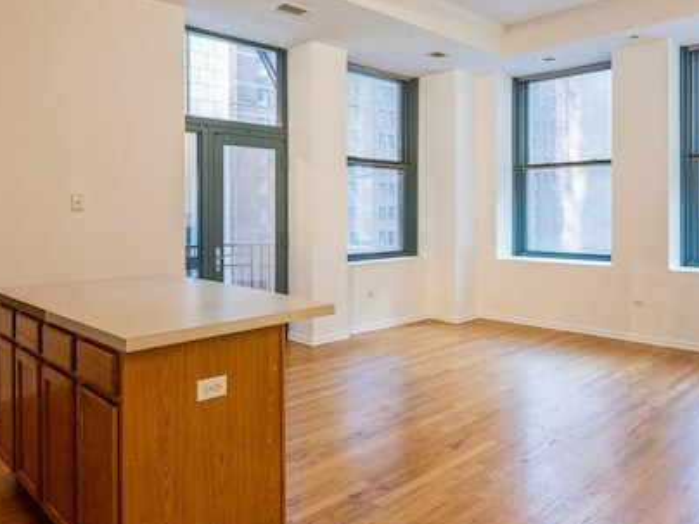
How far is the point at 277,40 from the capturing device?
18.5 ft

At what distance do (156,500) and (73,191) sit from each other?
282cm

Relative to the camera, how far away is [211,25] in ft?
17.0

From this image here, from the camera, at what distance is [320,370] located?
4886mm

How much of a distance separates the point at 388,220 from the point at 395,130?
3.33 ft

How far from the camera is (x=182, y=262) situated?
465 centimetres

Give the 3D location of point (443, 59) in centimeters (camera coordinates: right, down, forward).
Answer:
(94, -202, 632)

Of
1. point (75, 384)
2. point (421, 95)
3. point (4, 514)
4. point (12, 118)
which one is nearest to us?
point (75, 384)

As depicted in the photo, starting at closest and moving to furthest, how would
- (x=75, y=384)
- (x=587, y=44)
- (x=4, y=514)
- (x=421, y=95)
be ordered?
1. (x=75, y=384)
2. (x=4, y=514)
3. (x=587, y=44)
4. (x=421, y=95)

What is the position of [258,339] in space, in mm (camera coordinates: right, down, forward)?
(-301, 259, 2083)

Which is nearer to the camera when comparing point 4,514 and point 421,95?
point 4,514

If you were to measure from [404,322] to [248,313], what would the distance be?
16.3 ft

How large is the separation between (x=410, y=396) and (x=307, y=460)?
1.26 meters

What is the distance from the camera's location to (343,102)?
19.6 ft

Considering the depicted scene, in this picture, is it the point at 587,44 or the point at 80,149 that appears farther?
the point at 587,44

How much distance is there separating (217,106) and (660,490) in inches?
172

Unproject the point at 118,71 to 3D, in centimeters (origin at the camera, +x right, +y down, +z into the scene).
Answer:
(-155, -127, 429)

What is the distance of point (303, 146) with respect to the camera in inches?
229

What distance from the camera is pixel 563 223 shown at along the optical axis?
6.82 m

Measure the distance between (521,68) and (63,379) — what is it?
5866mm

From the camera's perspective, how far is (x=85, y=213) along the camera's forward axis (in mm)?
4172

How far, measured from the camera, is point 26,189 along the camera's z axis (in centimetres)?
393

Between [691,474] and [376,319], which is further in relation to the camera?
[376,319]
